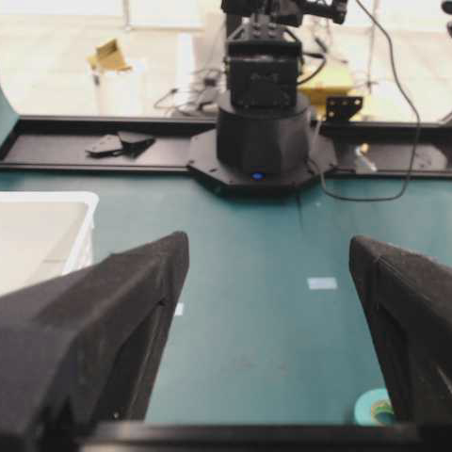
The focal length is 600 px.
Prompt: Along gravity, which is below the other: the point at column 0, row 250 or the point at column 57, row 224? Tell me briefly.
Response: The point at column 0, row 250 is lower.

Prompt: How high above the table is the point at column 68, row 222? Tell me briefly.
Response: It's 93 mm up.

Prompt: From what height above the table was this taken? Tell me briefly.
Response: The camera is at 390 mm.

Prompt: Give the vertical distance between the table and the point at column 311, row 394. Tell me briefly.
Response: It's 0 mm up.

